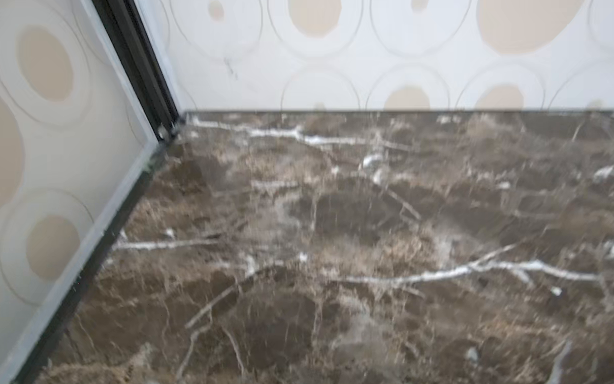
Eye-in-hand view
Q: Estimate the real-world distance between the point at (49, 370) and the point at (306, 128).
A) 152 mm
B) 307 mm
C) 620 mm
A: B) 307 mm
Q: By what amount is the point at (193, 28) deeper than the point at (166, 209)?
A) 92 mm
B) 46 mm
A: A) 92 mm
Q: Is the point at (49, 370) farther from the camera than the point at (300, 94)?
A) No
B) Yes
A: A) No
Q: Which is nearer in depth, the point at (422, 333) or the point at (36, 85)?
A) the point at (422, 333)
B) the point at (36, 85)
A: A) the point at (422, 333)
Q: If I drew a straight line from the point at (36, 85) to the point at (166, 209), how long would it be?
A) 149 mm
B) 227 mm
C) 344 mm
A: A) 149 mm
